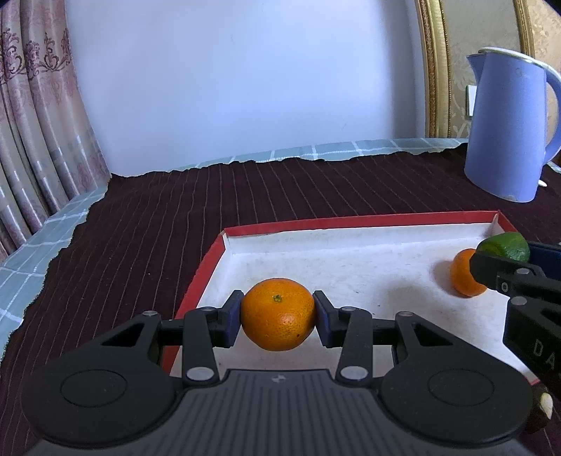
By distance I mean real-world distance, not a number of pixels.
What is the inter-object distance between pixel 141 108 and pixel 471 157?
958 millimetres

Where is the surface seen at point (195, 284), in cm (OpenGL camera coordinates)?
(-7.0, -4.3, -21.1)

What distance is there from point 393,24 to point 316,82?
0.30 metres

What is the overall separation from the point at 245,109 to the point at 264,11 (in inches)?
12.68

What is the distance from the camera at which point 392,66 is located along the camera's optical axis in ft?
1.91

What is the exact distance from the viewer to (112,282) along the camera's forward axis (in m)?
0.27

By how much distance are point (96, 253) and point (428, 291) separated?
0.44 meters

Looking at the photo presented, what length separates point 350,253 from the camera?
0.830 ft

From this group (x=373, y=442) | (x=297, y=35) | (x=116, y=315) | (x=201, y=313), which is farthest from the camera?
(x=297, y=35)

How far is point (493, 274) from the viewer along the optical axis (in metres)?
0.10

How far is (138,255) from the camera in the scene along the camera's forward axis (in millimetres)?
312

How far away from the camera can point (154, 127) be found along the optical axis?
0.80m

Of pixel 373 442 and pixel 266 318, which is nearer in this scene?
pixel 373 442

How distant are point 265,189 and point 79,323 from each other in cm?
32.3

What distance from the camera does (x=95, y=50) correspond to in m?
0.61

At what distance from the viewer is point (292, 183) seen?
1.314 ft

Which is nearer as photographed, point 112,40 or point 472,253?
point 472,253

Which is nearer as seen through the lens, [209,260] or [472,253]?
[472,253]

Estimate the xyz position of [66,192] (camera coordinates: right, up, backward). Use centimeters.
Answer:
(-81.6, 16.0, -75.8)

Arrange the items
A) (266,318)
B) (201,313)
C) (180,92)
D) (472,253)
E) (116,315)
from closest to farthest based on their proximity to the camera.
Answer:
(201,313) < (266,318) < (472,253) < (116,315) < (180,92)

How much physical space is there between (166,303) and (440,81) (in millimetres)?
738

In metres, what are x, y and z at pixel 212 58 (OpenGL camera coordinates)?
(-0.198, 0.526, -0.640)

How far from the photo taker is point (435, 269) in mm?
214
